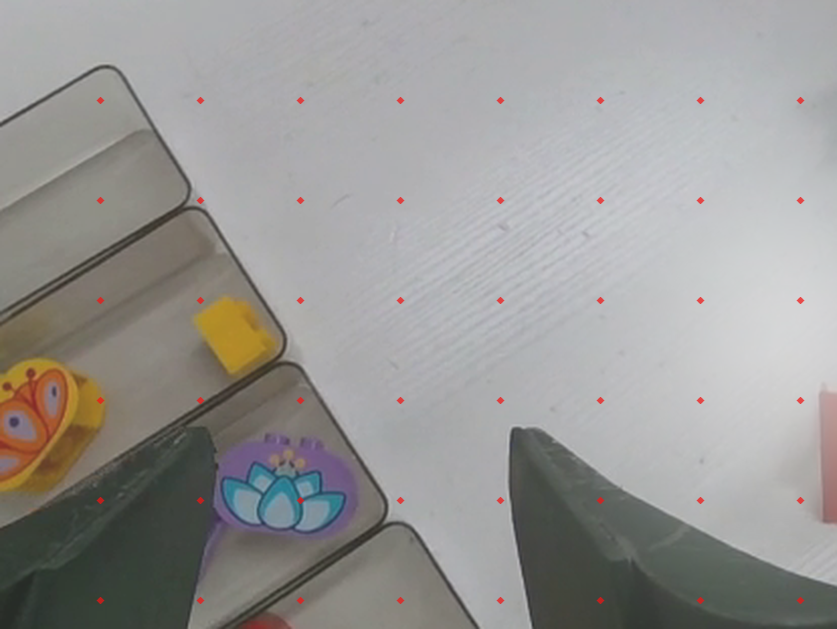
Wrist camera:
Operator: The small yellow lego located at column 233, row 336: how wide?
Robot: about 27 mm
